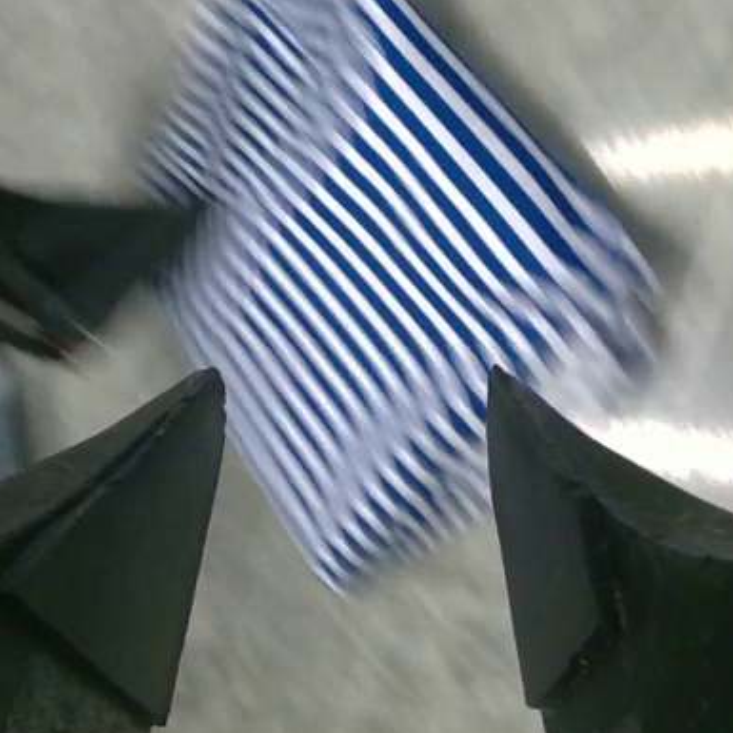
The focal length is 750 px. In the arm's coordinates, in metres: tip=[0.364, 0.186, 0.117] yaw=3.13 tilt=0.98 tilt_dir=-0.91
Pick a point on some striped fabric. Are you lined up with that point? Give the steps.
Striped fabric: pixel (391, 248)
Going straight down, the gripper lands at: (597, 318)
Offset right in the picture: about -0.073 m
Offset up in the picture: about 0.016 m
Picture right, in the arm's axes = (cos(yaw), sin(yaw)) = (cos(3.13), sin(3.13)) = (-1.000, 0.012)
Picture up, in the arm's axes = (-sin(yaw), cos(yaw)) = (-0.012, -1.000)
Move = offset right * picture right + offset up * picture up = -0.073 * (-1.000, 0.012) + 0.016 * (-0.012, -1.000) = (0.073, -0.017) m
New position = tip + move = (0.364, 0.186) + (0.073, -0.017) = (0.437, 0.169) m
Distance to move = sqrt(0.073^2 + (-0.017)^2) = 0.075 m
Lined up (within 0.02 m)? 0.075 >= 0.02, so no
